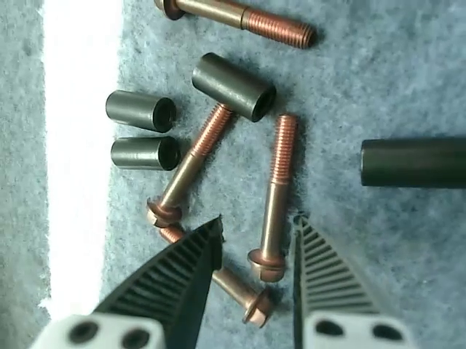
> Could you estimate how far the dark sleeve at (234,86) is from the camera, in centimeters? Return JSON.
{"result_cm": 13.8}
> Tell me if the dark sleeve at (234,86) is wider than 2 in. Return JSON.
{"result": false}
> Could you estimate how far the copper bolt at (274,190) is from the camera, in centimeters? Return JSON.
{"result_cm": 14.4}
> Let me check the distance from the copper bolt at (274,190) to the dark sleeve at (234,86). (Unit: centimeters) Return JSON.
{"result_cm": 4.8}
